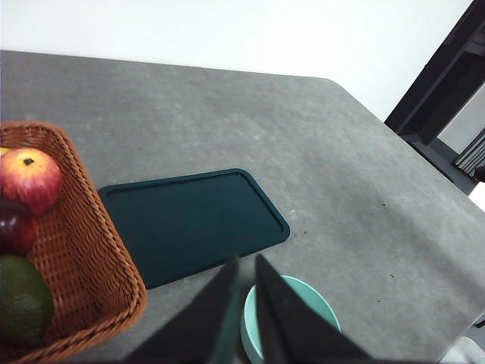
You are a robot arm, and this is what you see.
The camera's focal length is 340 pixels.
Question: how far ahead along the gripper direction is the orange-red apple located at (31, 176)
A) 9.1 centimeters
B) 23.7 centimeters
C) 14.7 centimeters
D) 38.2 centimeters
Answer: B)

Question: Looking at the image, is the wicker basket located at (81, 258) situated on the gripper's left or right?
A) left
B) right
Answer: A)

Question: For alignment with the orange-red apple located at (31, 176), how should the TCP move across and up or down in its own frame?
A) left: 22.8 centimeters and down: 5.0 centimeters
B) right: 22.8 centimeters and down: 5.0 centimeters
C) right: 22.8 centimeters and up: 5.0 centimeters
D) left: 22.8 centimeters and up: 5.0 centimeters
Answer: A)

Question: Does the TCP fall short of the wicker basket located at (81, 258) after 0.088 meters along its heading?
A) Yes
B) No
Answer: A)

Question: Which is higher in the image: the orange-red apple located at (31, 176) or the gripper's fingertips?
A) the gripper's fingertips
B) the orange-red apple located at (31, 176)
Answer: B)

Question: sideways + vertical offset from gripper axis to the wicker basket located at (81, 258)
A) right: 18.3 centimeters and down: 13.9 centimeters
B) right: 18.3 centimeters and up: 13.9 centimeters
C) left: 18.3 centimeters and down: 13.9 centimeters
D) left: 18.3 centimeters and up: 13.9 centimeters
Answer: C)

